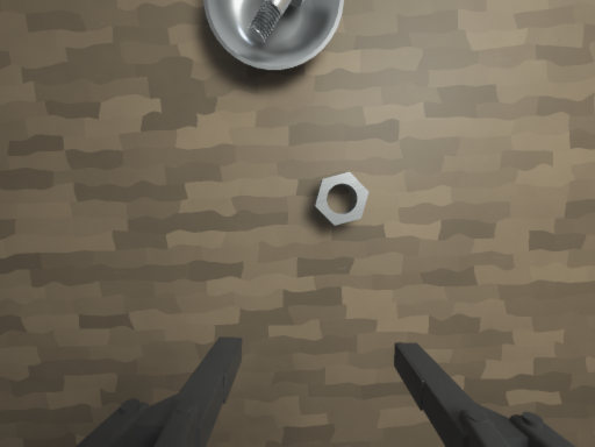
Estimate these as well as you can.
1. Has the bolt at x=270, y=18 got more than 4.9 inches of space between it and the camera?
Yes.
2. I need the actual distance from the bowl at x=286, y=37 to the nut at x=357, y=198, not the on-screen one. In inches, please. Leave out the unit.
5.7
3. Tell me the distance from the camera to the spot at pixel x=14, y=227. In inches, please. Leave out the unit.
10.3
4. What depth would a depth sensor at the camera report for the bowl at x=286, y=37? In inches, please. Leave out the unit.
9.6
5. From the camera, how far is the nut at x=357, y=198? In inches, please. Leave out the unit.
9.4
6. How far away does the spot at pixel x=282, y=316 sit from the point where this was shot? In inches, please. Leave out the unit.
10.5
